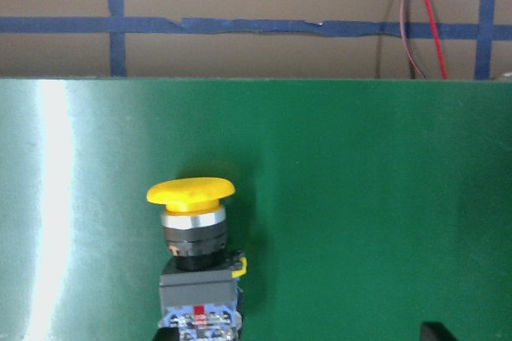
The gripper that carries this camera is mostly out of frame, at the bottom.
Estimate how far from the lens the yellow button located at (194, 266) is.
A. 17.6 cm
B. 8.5 cm
C. 4.1 cm
A.
Do we move right or left to line up with the yellow button located at (194, 266)?
A. left
B. right
A.
Looking at this wrist-camera photo, should the end effector go up or down to be pointed right at the yellow button located at (194, 266)?
A. down
B. up
B.
